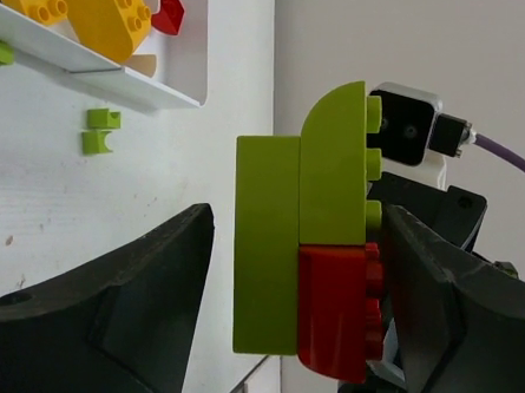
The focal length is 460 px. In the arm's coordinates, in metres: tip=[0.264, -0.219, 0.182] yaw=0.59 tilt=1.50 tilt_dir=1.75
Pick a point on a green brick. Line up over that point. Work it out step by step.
Green brick: at (267, 159)
Going straight down, the gripper lands: left of the picture
Offset right in the picture ≈ -0.022 m (measured parallel to the ground, though from here the point appears right of the landing spot)
Offset up in the picture ≈ 0.012 m
Picture right, in the arm's axes = (cos(yaw), sin(yaw)) = (cos(0.59), sin(0.59)) = (0.831, 0.556)
Picture up, in the arm's axes = (-sin(yaw), cos(yaw)) = (-0.556, 0.831)
Move = offset right * picture right + offset up * picture up = -0.022 * (0.831, 0.556) + 0.012 * (-0.556, 0.831) = (-0.025, -0.002) m
Target = tip + move = (0.264, -0.219) + (-0.025, -0.002) = (0.239, -0.221) m
Distance to move = sqrt((-0.025)^2 + (-0.002)^2) = 0.025 m
Lined up before the move (within 0.02 m)? 0.025 >= 0.02, so no
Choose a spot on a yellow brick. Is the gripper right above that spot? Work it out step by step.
Yellow brick: at (110, 14)
Going straight down, the gripper lands: left of the picture
Offset right in the picture ≈ 0.084 m
Offset up in the picture ≈ 0.145 m
Picture right, in the arm's axes = (cos(yaw), sin(yaw)) = (cos(0.59), sin(0.59)) = (0.831, 0.556)
Picture up, in the arm's axes = (-sin(yaw), cos(yaw)) = (-0.556, 0.831)
Move = offset right * picture right + offset up * picture up = 0.084 * (0.831, 0.556) + 0.145 * (-0.556, 0.831) = (-0.011, 0.167) m
Target = tip + move = (0.264, -0.219) + (-0.011, 0.167) = (0.253, -0.052) m
Distance to move = sqrt((-0.011)^2 + 0.167^2) = 0.167 m
Lined up (within 0.02 m)? 0.167 >= 0.02, so no
